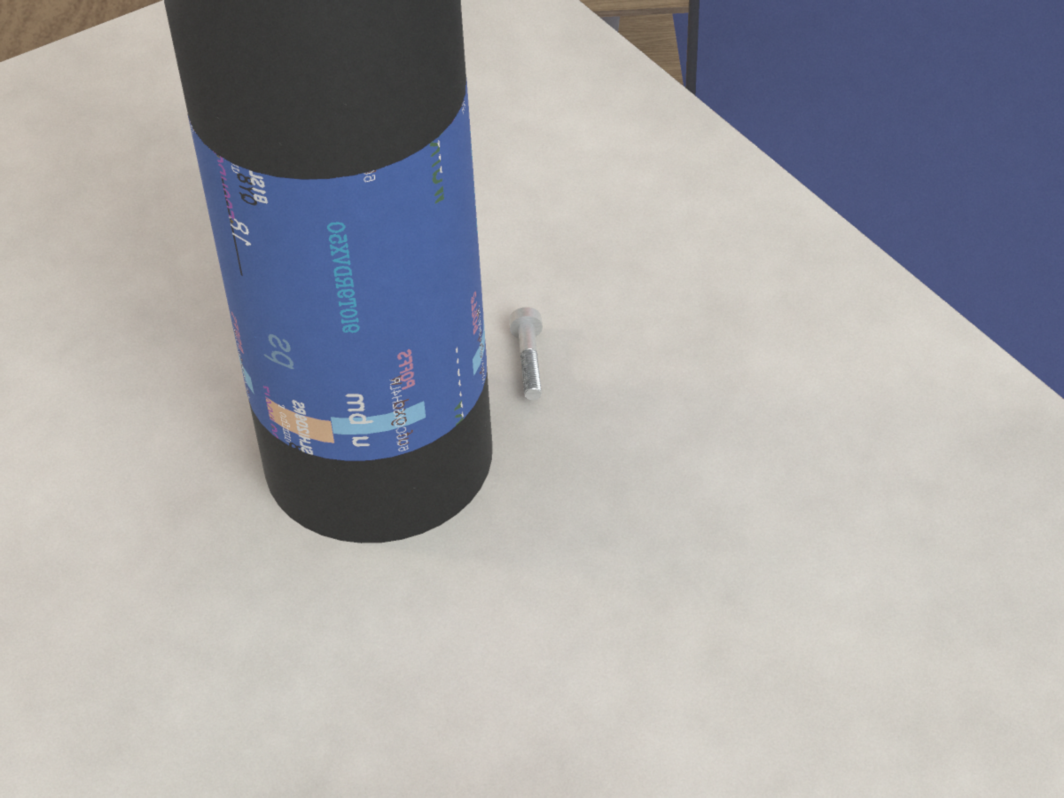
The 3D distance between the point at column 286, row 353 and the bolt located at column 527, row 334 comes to 128 mm.
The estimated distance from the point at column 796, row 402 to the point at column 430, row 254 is 167 mm.
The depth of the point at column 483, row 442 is 584 mm.
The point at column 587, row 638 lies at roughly 552 mm from the camera.
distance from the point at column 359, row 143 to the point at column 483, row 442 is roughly 146 mm
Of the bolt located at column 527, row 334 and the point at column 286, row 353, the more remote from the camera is the bolt located at column 527, row 334.
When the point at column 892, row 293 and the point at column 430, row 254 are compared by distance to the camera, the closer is the point at column 430, row 254.
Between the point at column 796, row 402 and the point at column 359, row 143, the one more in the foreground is the point at column 359, row 143.
